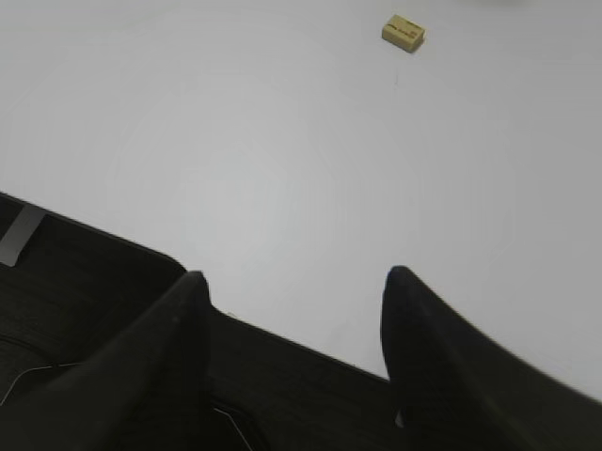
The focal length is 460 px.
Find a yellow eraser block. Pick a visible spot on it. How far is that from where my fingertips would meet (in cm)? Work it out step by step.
Where the fingertips would meet: pixel (298, 304), depth ≈ 12.1 cm
Yellow eraser block: pixel (400, 32), depth ≈ 39.8 cm
Forward = object depth - fingertip depth = 39.8 - 12.1 = 27.7 cm
Right of the fingertips ≈ 8.4 cm
Down from the fingertips ≈ -17.6 cm
Total distance = sqrt(forward^2 + right^2 + down^2) = sqrt(27.7^2 + 8.4^2 + (-17.6)^2) = 33.9 cm
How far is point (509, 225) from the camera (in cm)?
33.3
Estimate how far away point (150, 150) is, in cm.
36.8
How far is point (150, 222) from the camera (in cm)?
34.3
